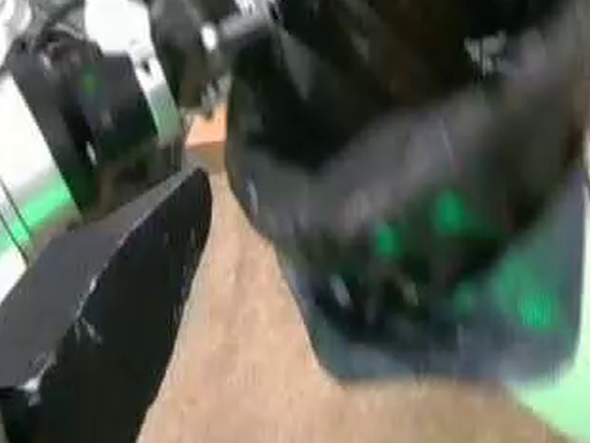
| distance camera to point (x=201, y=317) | 85.0 centimeters |
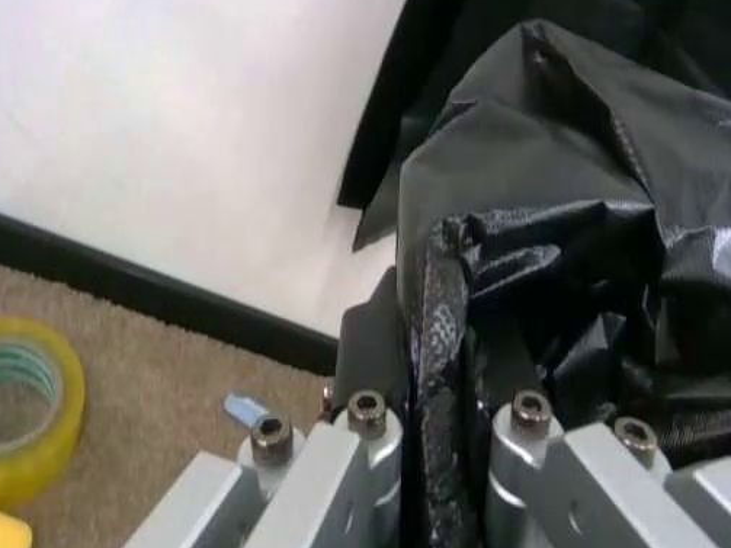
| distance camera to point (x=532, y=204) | 10.9 centimeters |
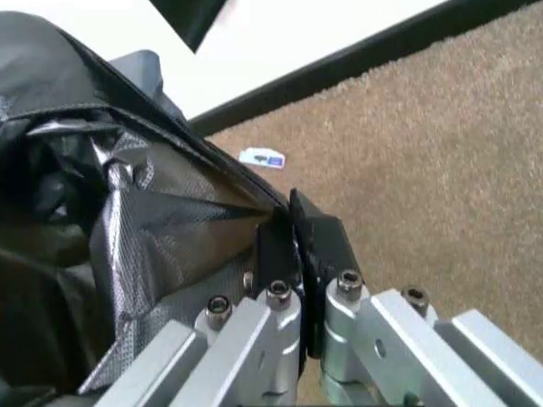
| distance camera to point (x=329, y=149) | 51.2 centimeters |
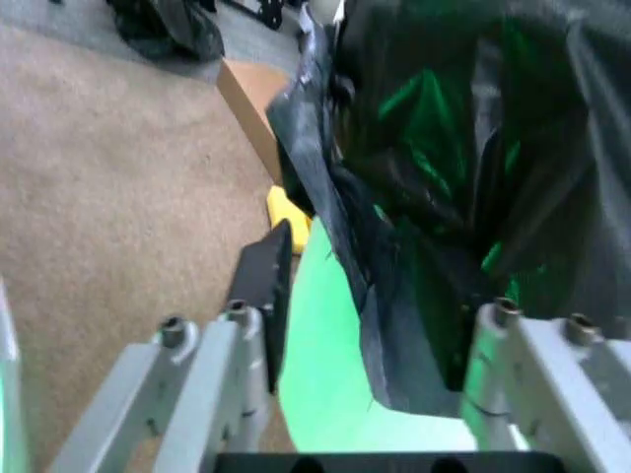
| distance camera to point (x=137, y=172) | 52.0 centimeters |
